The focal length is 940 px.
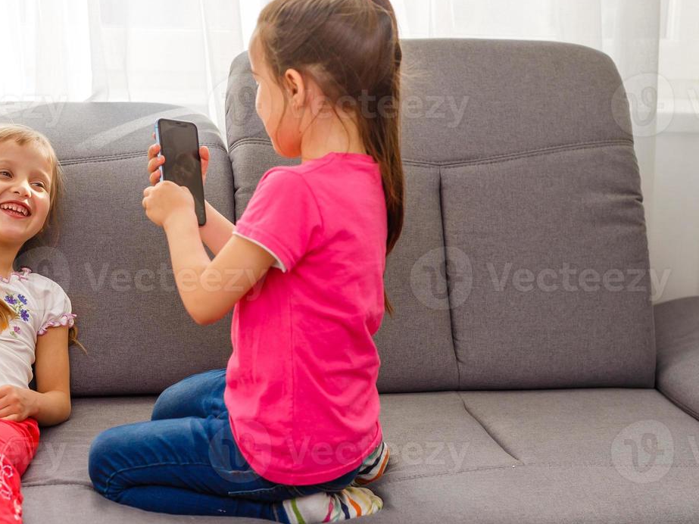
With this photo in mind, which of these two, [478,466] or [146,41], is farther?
[146,41]

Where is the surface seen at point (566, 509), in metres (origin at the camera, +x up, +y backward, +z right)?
(-0.37, -1.40, 0.32)

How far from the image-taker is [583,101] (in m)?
2.10

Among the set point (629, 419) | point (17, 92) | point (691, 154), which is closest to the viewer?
point (629, 419)

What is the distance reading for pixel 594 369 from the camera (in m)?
1.97

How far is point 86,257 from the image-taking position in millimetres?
1804

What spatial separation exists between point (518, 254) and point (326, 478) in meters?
0.79

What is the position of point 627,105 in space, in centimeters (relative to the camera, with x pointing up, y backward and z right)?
(34, -214, 61)

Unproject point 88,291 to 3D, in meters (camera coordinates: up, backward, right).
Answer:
(-0.06, -1.80, -0.50)

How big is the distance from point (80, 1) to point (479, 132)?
965mm

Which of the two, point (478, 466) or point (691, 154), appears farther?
point (691, 154)

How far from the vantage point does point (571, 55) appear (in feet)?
7.01

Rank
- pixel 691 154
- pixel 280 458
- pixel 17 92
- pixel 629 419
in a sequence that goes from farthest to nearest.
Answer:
1. pixel 691 154
2. pixel 17 92
3. pixel 629 419
4. pixel 280 458

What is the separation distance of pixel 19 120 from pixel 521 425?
3.82ft

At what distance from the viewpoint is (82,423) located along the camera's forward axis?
167 centimetres

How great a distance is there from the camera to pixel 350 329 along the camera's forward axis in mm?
1380

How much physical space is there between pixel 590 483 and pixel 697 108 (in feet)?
4.59

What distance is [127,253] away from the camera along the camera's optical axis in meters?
1.82

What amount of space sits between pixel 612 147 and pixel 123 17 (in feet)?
3.73

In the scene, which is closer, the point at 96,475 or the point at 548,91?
the point at 96,475

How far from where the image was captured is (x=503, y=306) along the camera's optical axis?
1.96m

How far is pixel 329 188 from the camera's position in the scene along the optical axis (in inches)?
52.5

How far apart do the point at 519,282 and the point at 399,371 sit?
313mm
